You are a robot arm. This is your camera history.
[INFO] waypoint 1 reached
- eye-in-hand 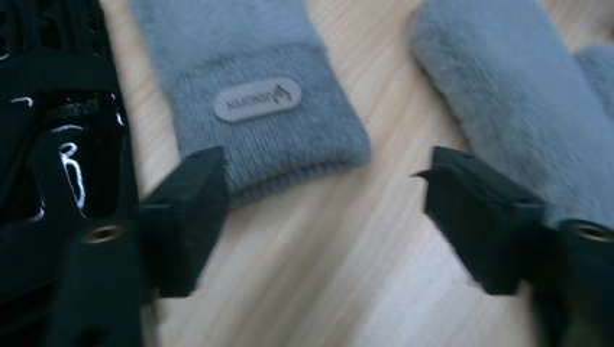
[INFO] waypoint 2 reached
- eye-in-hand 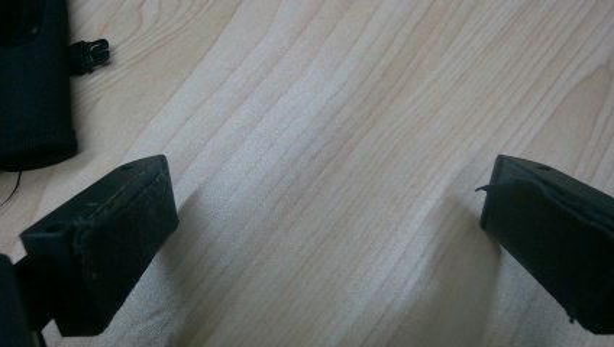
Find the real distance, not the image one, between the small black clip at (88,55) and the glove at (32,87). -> Somewhere around 2.2 centimetres.
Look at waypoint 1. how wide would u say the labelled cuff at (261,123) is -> 8.1 centimetres, roughly.
